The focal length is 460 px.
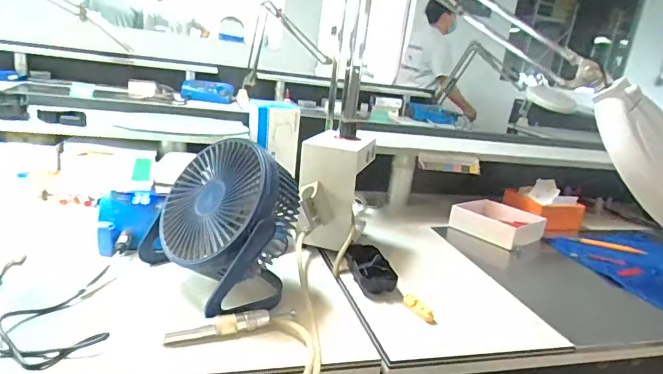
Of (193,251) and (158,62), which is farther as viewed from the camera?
(158,62)

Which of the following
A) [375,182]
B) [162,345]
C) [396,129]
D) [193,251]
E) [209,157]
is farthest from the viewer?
[396,129]

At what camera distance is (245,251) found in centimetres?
48.7

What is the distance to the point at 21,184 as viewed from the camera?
729mm

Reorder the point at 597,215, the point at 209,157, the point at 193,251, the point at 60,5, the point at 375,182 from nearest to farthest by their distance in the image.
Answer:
the point at 193,251 < the point at 209,157 < the point at 375,182 < the point at 597,215 < the point at 60,5

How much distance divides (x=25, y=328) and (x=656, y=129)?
77.0cm

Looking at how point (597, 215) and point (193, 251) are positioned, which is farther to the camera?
point (597, 215)

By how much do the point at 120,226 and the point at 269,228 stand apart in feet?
0.84

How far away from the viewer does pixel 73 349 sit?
0.42 metres

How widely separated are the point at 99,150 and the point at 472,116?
2425 mm

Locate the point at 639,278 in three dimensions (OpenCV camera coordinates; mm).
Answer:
(512, 153, 762)

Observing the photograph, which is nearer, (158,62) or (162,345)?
(162,345)

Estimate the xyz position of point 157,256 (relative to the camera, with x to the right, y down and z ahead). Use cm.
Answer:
(-22.2, 8.9, 58.5)

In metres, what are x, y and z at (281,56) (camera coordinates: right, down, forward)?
(-0.238, -0.619, 2.167)

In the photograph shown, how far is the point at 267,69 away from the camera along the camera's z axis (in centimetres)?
215.7

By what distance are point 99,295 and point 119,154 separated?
293 mm

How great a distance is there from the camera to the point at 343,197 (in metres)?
0.66

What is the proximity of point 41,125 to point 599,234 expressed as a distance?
116.1 centimetres

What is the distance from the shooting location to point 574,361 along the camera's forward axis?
0.60 m

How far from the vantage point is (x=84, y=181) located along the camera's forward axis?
29.17 inches

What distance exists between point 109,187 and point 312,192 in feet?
1.13

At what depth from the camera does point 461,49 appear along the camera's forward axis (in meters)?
2.60

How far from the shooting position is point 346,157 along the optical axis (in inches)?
24.95
